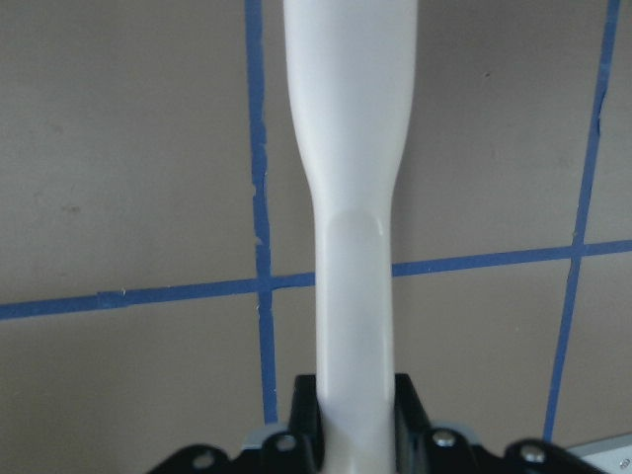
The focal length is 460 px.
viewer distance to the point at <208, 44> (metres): 0.257
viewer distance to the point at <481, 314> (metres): 0.353
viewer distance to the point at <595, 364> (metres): 0.397
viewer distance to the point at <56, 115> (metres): 0.249
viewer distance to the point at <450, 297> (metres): 0.343
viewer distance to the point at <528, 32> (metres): 0.298
